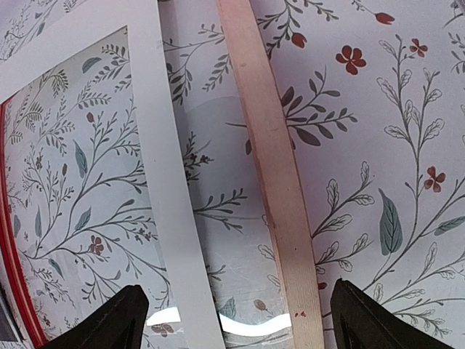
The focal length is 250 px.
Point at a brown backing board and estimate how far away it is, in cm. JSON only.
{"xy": [272, 148], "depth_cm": 11.5}
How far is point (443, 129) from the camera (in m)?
0.100
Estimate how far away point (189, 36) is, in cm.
14.1
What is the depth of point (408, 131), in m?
0.107
